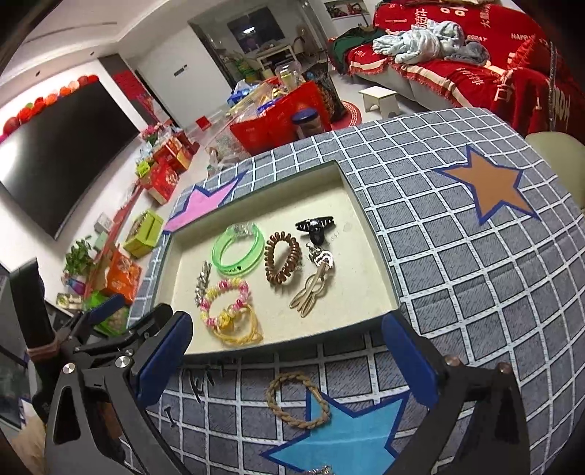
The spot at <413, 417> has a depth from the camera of 11.6 centimetres.
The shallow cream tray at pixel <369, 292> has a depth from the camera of 19.3 centimetres.
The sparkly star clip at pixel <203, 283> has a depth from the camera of 28.1 centimetres.
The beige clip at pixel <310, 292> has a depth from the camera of 21.3 centimetres.
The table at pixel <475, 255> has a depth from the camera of 16.2 centimetres.
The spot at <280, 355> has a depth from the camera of 19.5 centimetres.
